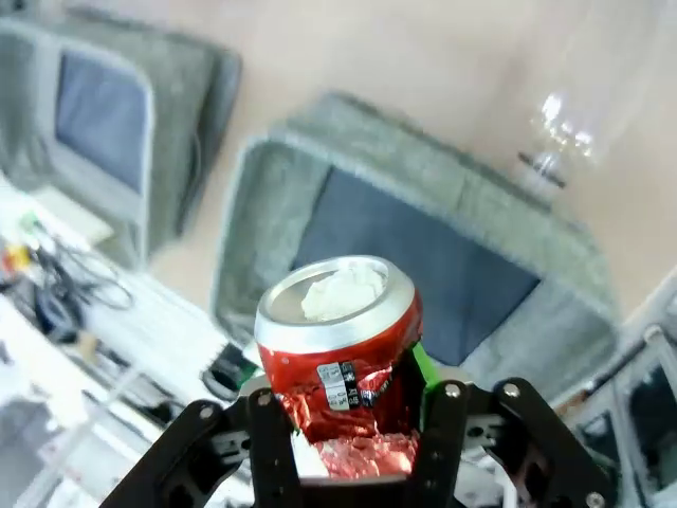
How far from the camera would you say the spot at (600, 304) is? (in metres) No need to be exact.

The depth of the spot at (600, 304) is 0.19 metres.

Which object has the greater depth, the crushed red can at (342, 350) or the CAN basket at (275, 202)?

Comparing the crushed red can at (342, 350) with the CAN basket at (275, 202), the object at greater depth is the CAN basket.

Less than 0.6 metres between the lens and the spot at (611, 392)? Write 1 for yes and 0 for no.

0

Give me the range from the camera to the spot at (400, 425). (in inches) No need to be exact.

The spot at (400, 425) lies at roughly 5 inches from the camera.

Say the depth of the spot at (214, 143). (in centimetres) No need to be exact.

Looking through the camera, the spot at (214, 143) is about 34 centimetres away.

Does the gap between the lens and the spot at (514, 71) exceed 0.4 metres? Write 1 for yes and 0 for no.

0

